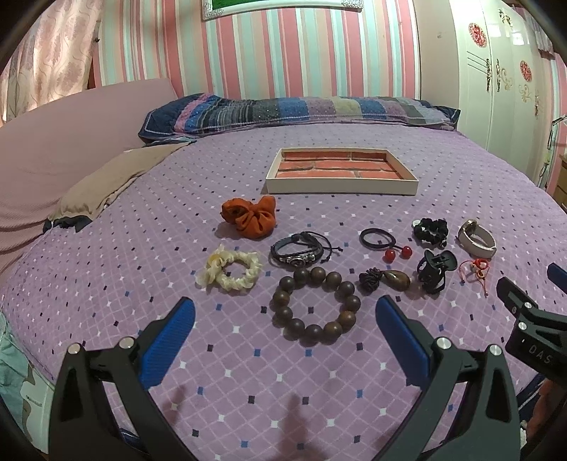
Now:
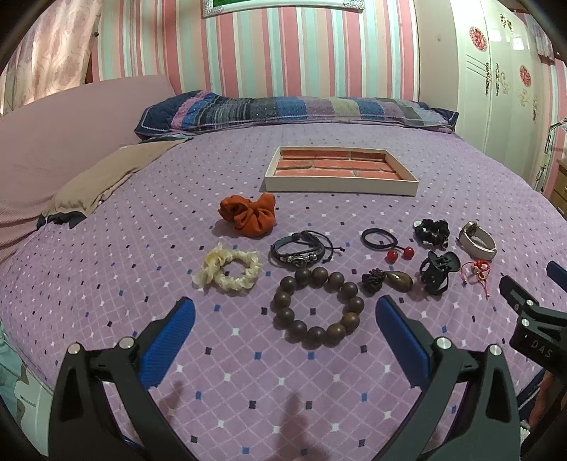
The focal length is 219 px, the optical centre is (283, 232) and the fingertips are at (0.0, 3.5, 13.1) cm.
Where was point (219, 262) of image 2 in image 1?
[221, 263]
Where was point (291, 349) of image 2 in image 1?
[289, 346]
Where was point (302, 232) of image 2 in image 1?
[302, 233]
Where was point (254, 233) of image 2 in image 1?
[255, 234]
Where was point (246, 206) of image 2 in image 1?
[247, 209]
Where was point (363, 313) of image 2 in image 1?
[359, 311]
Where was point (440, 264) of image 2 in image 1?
[437, 263]
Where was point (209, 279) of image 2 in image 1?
[211, 279]
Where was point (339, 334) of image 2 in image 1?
[335, 331]
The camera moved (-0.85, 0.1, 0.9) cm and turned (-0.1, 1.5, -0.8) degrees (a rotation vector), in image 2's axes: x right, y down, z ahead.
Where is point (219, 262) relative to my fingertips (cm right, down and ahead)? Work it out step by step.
Same point in image 1: (221, 263)
Lens distortion: small
Without the rotation = (221, 263) rotated by (0.1, -1.5, 0.8) degrees = (214, 262)
Disparity in x = 214 - 219 = -5 px, too small to triangulate
Depth ≈ 25.5 cm
Right of the camera ≈ -7.8 cm
Down from the camera ≈ 3.6 cm
From the fingertips = (right, down, depth) - fingertips = (-7.8, 3.6, 25.5) - (0.0, 3.5, 13.1) = (-7.8, 0.1, 12.4) cm
Between the fingers? no
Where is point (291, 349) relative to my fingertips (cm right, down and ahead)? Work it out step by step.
Same point in image 1: (289, 346)
Lens distortion: too large to triangulate
Depth ≈ 19.7 cm
Right of the camera ≈ 0.7 cm
Down from the camera ≈ 11.7 cm
From the fingertips = (right, down, depth) - fingertips = (0.7, 11.7, 19.7) - (0.0, 3.5, 13.1) = (0.7, 8.2, 6.6) cm
Between the fingers? no
